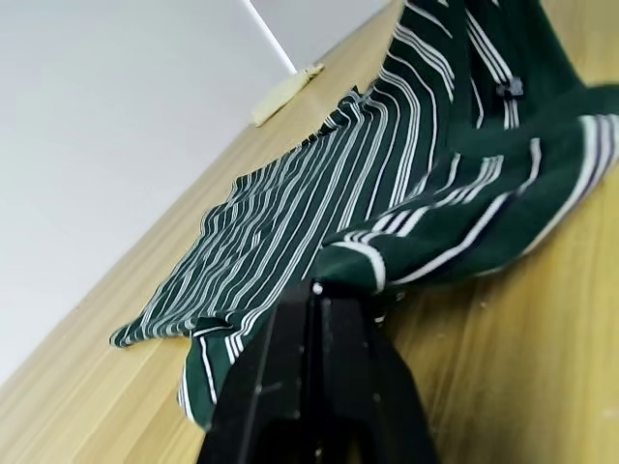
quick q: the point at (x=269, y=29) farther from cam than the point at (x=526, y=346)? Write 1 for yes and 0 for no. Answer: 1
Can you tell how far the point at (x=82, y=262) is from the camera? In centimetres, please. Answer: 57.6 centimetres, roughly.
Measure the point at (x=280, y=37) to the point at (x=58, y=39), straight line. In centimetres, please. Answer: Straight line: 59.1 centimetres.
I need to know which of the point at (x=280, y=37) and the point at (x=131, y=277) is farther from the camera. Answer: The farther one is the point at (x=280, y=37).
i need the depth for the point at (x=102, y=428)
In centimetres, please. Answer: Around 23.4 centimetres.
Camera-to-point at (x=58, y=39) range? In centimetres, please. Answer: I'd say 54.5 centimetres.
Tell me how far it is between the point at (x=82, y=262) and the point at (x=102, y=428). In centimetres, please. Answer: My estimate is 46.0 centimetres.
